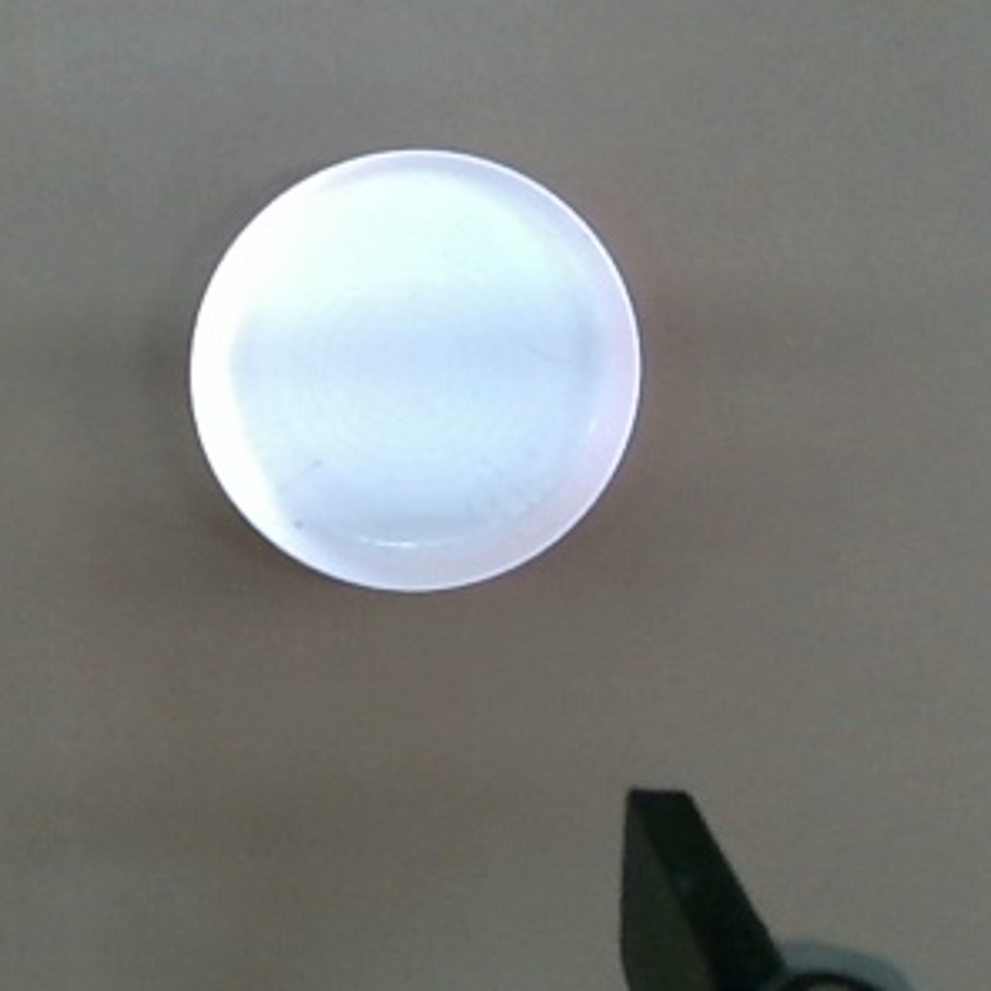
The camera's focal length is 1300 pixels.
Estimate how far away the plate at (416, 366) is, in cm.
53.8
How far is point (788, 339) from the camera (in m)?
0.551
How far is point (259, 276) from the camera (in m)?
0.537
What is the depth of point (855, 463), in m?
0.561
